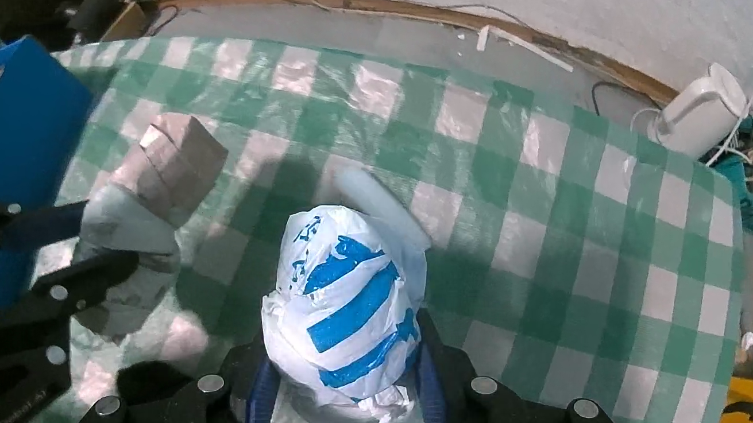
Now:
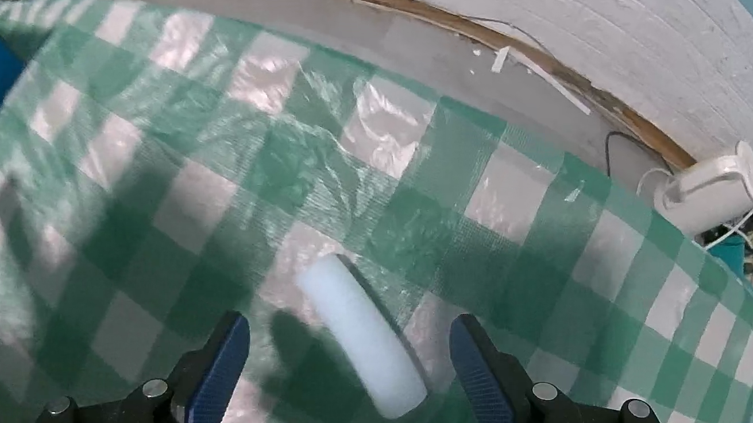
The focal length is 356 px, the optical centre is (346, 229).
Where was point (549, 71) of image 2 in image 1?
[528, 40]
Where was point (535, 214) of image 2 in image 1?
[482, 123]
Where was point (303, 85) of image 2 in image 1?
[321, 74]
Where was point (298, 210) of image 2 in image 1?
[331, 147]
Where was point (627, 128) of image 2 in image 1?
[611, 77]
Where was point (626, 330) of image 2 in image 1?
[579, 195]
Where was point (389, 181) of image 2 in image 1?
[383, 119]
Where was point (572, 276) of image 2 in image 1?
[520, 160]
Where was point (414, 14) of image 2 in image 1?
[400, 13]
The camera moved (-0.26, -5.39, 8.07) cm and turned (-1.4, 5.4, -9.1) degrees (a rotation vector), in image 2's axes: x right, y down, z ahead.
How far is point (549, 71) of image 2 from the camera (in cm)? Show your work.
In image 1: (528, 40)
Lens distortion: too large to triangulate
Depth ~ 58.9 cm
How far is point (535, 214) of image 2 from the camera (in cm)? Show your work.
In image 1: (482, 123)
Lens distortion: too large to triangulate
Depth ~ 13.5 cm
